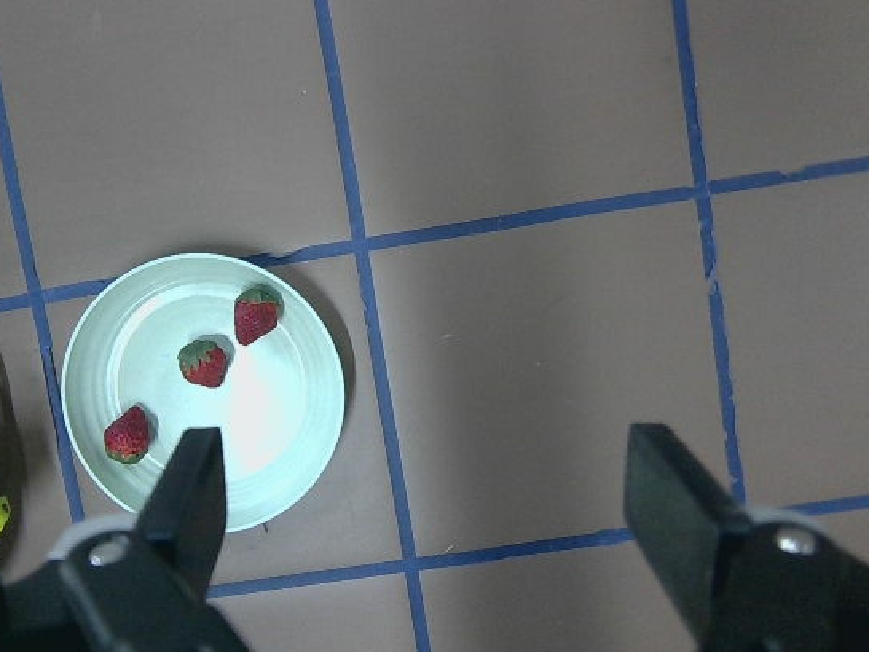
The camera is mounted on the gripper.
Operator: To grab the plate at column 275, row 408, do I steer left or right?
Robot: Left.
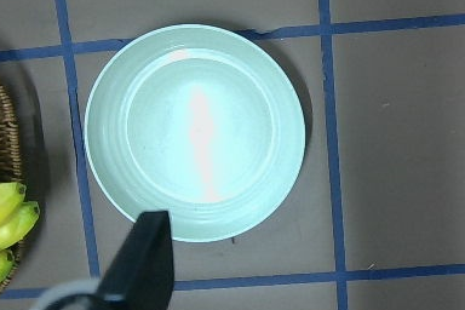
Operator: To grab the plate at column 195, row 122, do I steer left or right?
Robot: Left.
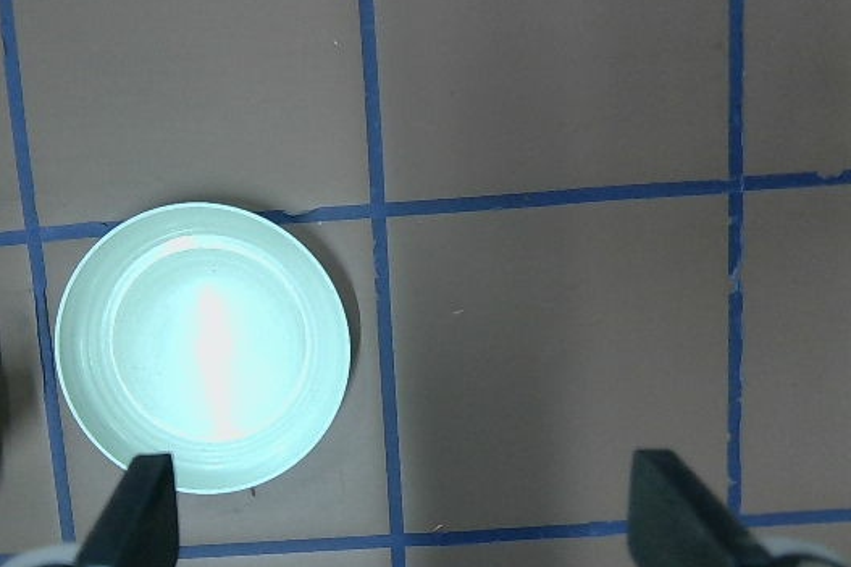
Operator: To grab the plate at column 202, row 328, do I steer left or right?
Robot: Left.
